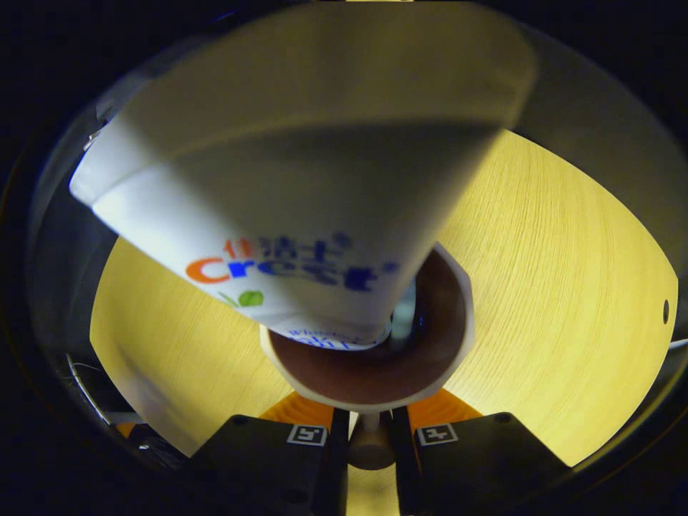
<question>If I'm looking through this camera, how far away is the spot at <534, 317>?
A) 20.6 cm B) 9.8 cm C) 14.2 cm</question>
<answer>C</answer>
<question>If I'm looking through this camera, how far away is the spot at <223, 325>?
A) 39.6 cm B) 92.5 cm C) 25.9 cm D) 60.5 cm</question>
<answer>C</answer>
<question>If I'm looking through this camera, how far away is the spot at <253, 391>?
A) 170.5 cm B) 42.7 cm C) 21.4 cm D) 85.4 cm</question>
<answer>C</answer>
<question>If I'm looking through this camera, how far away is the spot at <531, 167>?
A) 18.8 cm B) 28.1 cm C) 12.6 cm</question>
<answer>A</answer>
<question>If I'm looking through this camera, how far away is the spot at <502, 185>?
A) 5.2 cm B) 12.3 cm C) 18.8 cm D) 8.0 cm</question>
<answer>C</answer>
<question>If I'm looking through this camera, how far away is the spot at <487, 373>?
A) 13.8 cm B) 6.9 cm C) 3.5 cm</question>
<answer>A</answer>
